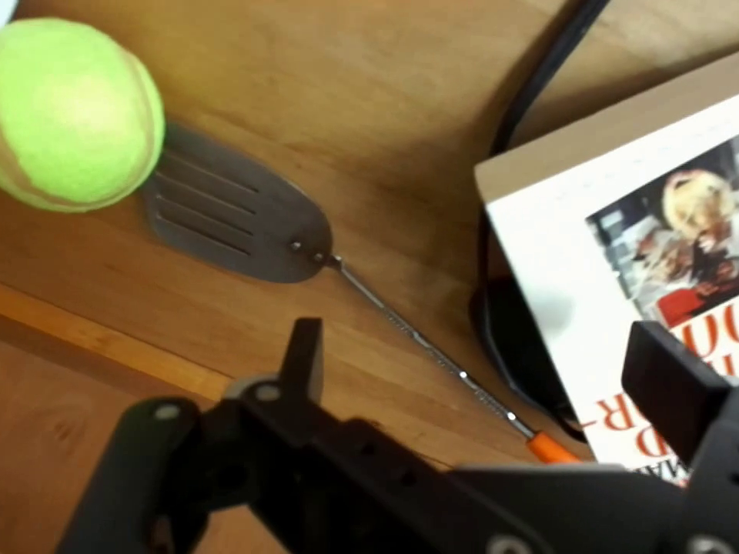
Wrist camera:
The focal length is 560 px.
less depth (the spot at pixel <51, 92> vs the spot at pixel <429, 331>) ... the spot at pixel <51, 92>
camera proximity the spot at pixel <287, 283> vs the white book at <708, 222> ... the white book at <708, 222>
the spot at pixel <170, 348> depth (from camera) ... 34.1 centimetres
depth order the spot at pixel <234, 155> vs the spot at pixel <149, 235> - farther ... the spot at pixel <149, 235>
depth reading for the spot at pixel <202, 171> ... 23.5 centimetres
